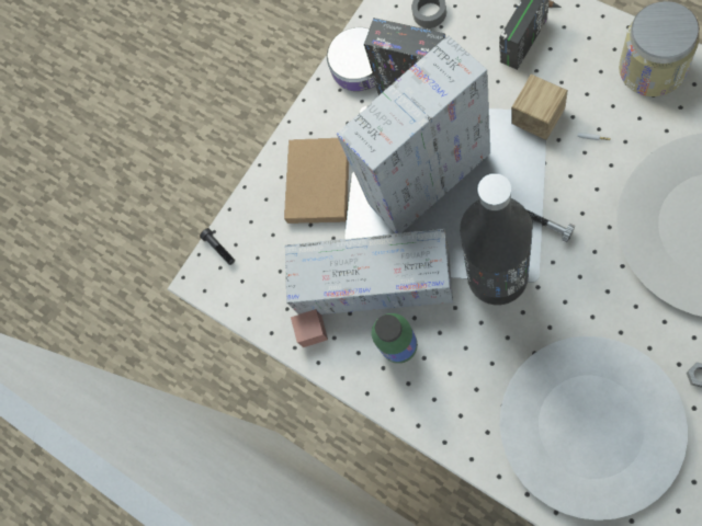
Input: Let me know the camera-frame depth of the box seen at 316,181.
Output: Estimated at 44.1 in.
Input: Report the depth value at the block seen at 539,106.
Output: It's roughly 41.7 in from the lens.
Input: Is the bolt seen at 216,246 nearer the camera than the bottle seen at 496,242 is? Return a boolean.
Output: false
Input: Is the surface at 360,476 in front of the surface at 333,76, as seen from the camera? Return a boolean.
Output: false
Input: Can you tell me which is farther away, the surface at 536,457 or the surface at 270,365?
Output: The surface at 270,365 lies farther out.
